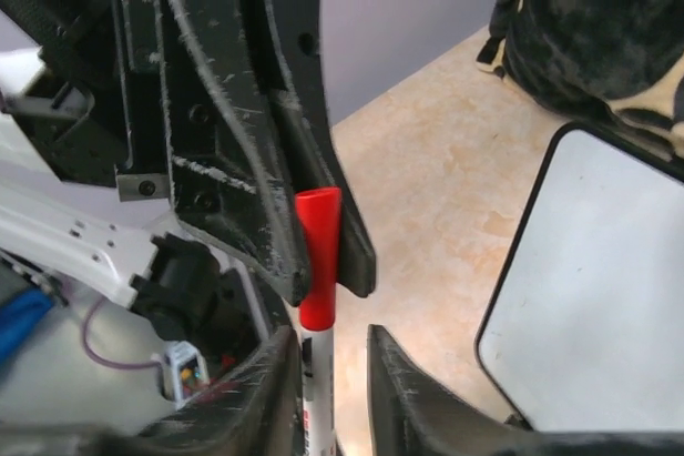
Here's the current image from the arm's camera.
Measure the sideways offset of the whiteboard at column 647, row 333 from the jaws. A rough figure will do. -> right 7 inches
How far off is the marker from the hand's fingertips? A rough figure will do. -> 2 inches
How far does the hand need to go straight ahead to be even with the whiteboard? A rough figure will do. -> 2 inches
